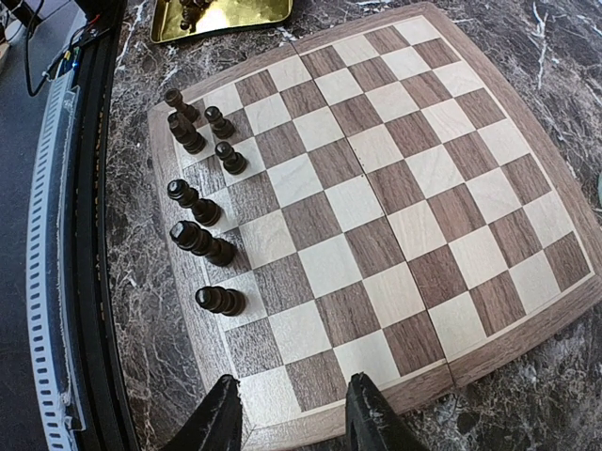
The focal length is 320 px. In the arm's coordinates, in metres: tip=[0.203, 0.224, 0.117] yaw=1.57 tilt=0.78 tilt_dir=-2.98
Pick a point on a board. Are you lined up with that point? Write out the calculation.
Board: at (410, 225)
Spot straight below the gripper: (318, 363)
Offset right in the image ≈ 0.058 m
Offset up in the image ≈ 0.079 m
Image right, in the arm's axes = (cos(yaw), sin(yaw)) = (cos(1.57), sin(1.57)) = (0.001, 1.000)
Image up, in the arm's axes = (-sin(yaw), cos(yaw)) = (-1.000, 0.001)
Move = offset right · image right + offset up · image up = 0.058 · (0.001, 1.000) + 0.079 · (-1.000, 0.001) = (-0.079, 0.058) m
Goal = tip + move = (0.203, 0.224) + (-0.079, 0.058) = (0.124, 0.282) m
Length of the move = √((-0.079)² + 0.058²) = 0.098 m
Lined up (within 0.02 m)? 0.098 ≥ 0.02, so no
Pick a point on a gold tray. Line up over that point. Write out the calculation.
Gold tray: at (227, 14)
Spot straight below the gripper: (318, 363)
Offset right in the image ≈ -0.094 m
Offset up in the image ≈ 0.359 m
Image right, in the arm's axes = (cos(yaw), sin(yaw)) = (cos(1.57), sin(1.57)) = (0.001, 1.000)
Image up, in the arm's axes = (-sin(yaw), cos(yaw)) = (-1.000, 0.001)
Move = offset right · image right + offset up · image up = -0.094 · (0.001, 1.000) + 0.359 · (-1.000, 0.001) = (-0.359, -0.094) m
Goal = tip + move = (0.203, 0.224) + (-0.359, -0.094) = (-0.156, 0.130) m
Length of the move = √((-0.359)² + (-0.094)²) = 0.371 m
Lined up before moving (within 0.02 m)? 0.371 ≥ 0.02, so no
